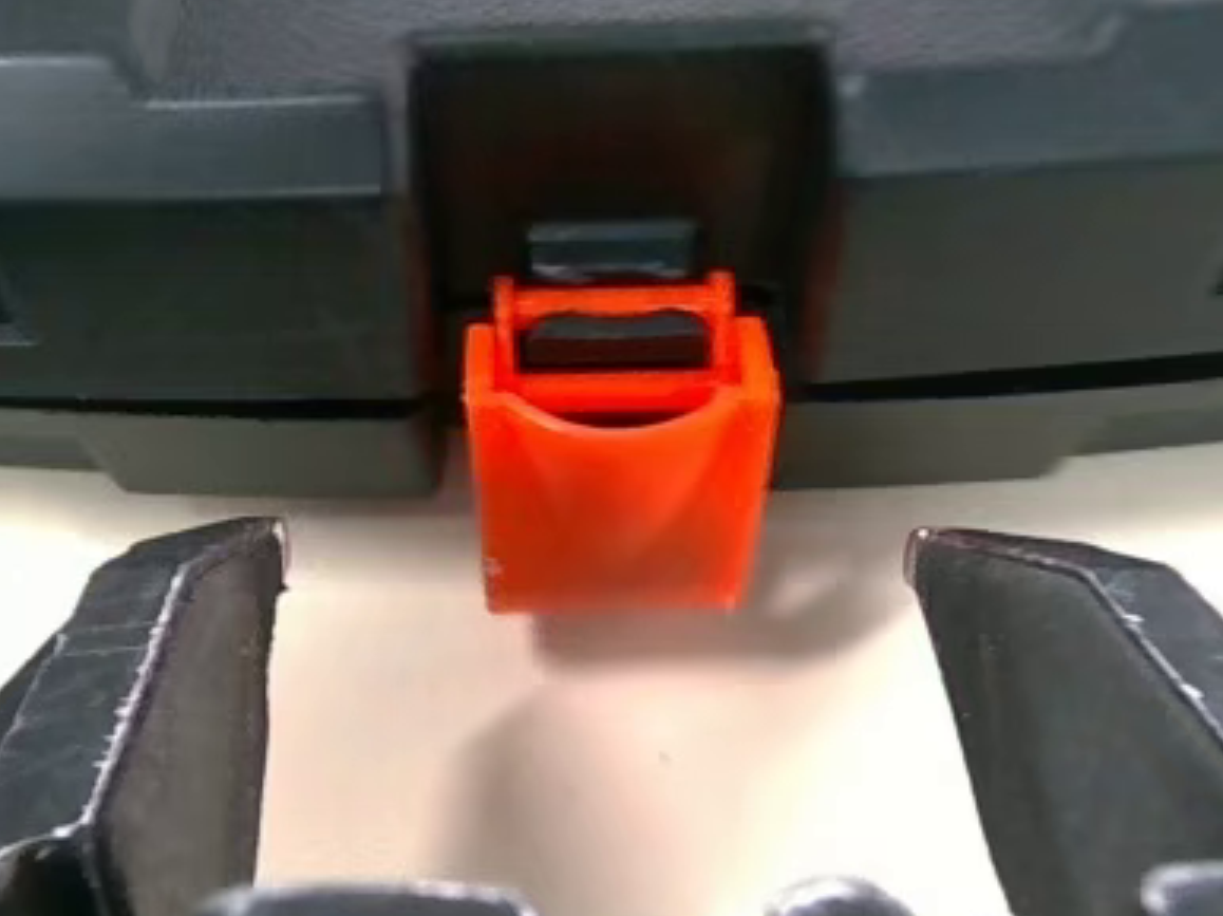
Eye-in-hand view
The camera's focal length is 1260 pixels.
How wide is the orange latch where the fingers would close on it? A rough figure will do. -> About 0.03m.
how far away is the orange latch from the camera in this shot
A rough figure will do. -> About 0.11m.
